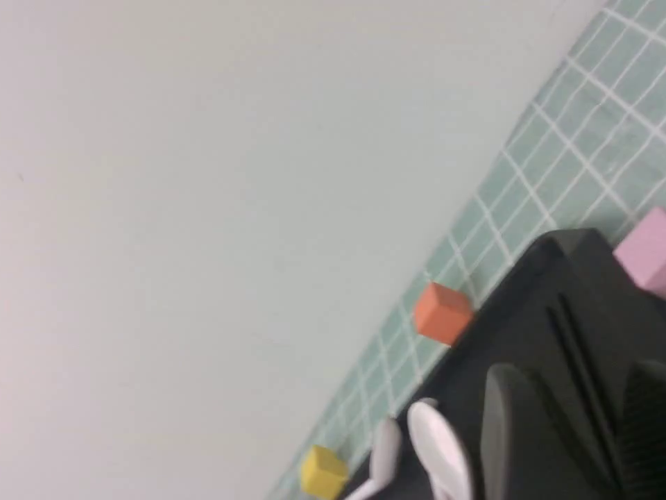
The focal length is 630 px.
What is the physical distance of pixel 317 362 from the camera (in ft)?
2.402

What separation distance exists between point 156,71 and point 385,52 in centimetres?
20.7

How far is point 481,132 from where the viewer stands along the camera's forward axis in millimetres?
616

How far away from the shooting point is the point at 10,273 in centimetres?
65.0

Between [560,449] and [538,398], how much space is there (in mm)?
14

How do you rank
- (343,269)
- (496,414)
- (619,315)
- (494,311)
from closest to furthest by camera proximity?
(496,414) < (619,315) < (494,311) < (343,269)

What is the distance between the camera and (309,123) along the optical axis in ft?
1.964

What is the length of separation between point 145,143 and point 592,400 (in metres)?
0.442

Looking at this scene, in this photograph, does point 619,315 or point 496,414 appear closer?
point 496,414

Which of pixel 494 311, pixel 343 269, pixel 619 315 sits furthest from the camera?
pixel 343 269

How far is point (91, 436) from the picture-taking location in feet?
2.500

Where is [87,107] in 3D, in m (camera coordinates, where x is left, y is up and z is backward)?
(0.226, 0.131, -0.575)

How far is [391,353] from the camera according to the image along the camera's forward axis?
644mm

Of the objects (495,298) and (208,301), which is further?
(208,301)

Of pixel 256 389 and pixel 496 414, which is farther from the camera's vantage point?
pixel 256 389

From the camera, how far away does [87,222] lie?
629 mm

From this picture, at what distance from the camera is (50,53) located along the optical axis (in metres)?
0.551

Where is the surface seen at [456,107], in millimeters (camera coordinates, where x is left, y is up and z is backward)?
(-117, 135, -603)

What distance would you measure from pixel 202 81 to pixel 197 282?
21.5 centimetres

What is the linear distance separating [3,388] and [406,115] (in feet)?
1.799

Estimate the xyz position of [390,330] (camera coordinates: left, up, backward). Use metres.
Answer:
(-0.061, -0.086, -0.669)

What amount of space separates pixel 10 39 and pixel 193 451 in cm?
50.6

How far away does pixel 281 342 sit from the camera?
714 millimetres
